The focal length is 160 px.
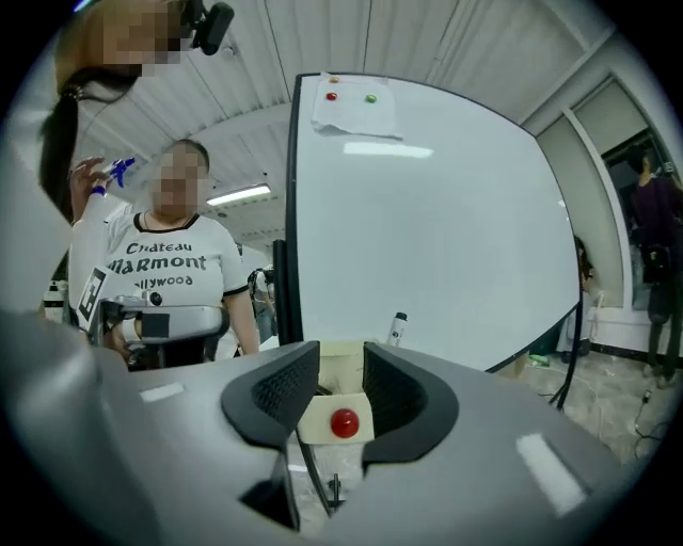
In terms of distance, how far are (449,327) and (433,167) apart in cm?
31.0

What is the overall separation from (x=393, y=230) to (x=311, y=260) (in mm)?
143

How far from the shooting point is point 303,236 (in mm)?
253

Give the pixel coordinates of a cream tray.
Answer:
[315, 421]

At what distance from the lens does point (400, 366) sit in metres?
0.071

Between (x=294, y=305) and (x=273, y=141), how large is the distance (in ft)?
6.849

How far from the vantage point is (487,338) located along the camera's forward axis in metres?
0.245

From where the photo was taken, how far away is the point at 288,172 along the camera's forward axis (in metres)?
0.260

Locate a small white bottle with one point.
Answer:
[397, 327]

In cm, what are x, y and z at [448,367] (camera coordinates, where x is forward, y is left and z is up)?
(6.6, -5.4, -4.9)

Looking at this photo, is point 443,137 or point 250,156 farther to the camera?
point 250,156

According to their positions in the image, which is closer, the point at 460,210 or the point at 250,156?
the point at 460,210

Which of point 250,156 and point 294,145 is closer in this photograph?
point 294,145

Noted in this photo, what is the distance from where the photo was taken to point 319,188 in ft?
0.849

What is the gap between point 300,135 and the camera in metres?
0.265

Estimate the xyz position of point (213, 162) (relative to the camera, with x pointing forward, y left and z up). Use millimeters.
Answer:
(1512, 1656, 1394)

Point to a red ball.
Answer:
(344, 423)

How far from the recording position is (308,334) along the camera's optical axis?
9.46 inches

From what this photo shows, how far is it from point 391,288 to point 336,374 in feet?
0.493

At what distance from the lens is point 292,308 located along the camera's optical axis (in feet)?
0.799
